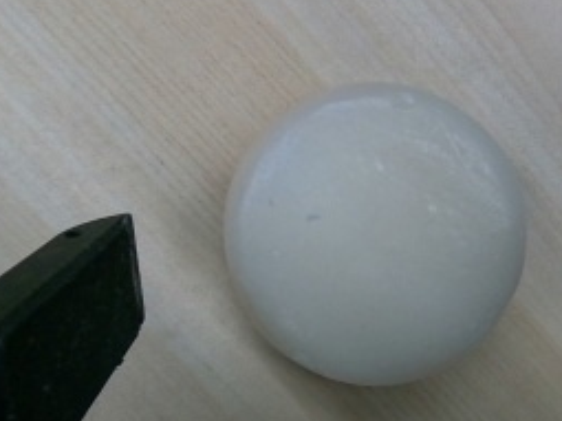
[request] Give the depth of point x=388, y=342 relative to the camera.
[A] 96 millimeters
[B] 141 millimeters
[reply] A
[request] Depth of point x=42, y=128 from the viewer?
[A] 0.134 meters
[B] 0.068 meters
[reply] A
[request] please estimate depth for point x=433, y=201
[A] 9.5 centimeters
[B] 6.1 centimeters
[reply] A
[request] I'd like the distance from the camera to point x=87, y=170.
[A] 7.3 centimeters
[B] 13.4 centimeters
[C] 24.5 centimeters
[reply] B
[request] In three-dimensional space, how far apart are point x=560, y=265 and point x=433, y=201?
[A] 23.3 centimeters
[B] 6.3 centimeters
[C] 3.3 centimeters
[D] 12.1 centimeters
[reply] B
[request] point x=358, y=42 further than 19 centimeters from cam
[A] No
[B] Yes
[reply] A
